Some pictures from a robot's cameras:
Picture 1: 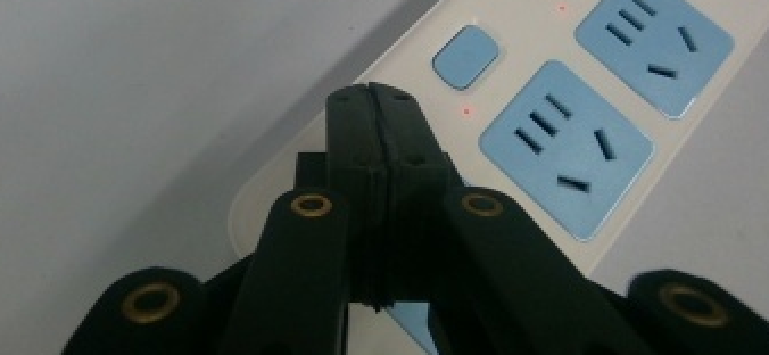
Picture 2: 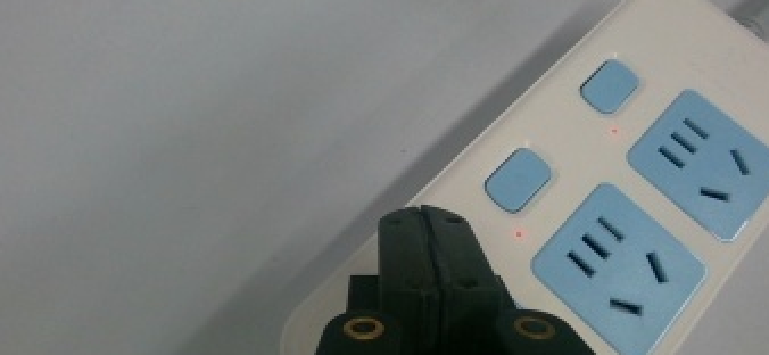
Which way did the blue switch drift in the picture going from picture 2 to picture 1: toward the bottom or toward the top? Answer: Toward the top.
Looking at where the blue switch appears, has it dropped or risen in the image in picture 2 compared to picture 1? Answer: Dropped.
